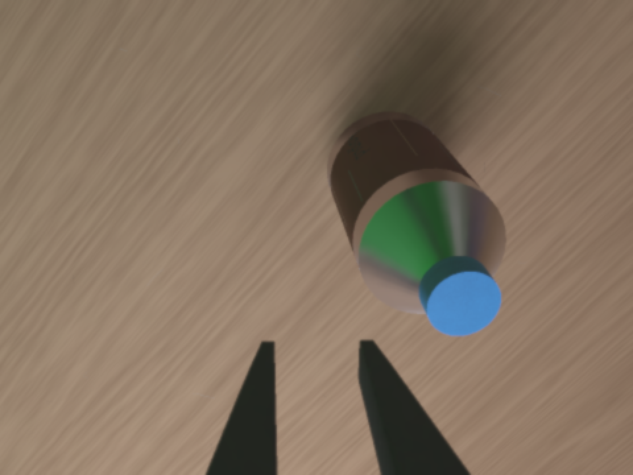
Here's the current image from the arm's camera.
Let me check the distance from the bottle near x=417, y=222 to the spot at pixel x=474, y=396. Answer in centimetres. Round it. It comes to 25 centimetres.
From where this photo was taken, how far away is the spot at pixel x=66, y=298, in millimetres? Roughly 421 millimetres.
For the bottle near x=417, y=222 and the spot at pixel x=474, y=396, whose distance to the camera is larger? That's the spot at pixel x=474, y=396.
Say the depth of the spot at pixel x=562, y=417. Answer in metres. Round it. I'd estimate 0.52 metres.
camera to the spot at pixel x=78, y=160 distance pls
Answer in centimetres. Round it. 38 centimetres.
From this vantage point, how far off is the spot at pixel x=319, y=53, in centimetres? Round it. I'd estimate 37 centimetres.
